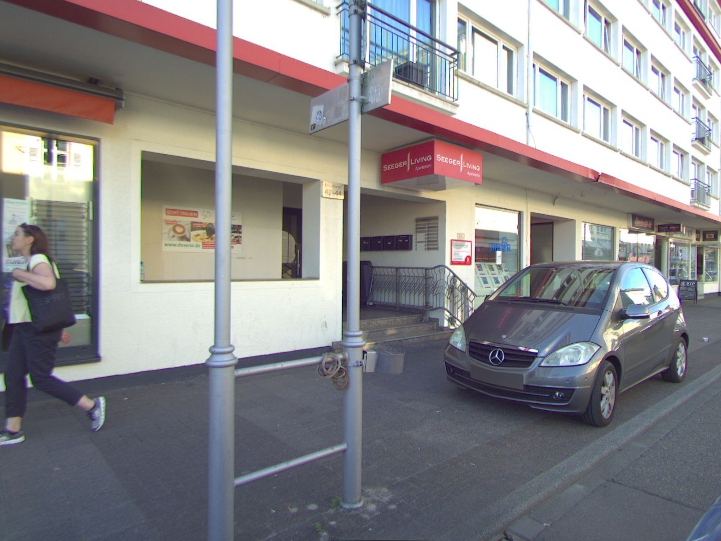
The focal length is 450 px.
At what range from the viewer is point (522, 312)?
4810mm

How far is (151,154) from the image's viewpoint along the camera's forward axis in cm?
569

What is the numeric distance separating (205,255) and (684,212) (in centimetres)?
1681

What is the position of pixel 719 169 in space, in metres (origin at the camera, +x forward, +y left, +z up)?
(24.23, -20.20, 5.46)

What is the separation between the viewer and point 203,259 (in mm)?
7853

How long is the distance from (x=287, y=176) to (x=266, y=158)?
23.8 inches

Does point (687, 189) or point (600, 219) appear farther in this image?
point (687, 189)

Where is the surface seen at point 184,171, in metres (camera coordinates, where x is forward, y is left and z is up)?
(7.67, 2.95, 1.60)

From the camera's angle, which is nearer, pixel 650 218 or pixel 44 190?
pixel 44 190

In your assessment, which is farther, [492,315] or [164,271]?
[164,271]

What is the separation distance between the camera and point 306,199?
7273mm

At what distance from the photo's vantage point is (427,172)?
6734mm

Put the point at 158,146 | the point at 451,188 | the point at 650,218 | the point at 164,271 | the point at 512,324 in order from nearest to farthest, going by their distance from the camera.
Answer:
the point at 512,324 < the point at 158,146 < the point at 164,271 < the point at 451,188 < the point at 650,218

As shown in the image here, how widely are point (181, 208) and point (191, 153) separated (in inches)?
83.9

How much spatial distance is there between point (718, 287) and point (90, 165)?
96.0 ft

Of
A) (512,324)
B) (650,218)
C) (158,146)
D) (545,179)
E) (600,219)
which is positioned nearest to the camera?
(512,324)

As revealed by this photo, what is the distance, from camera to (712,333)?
9.88 meters

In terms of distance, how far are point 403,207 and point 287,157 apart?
3877 mm

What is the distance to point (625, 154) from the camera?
1497cm

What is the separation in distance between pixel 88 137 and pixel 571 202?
1158 centimetres

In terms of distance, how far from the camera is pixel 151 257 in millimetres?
7357

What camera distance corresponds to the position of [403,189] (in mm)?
8126

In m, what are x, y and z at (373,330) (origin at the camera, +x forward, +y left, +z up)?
(7.99, -0.24, -1.03)
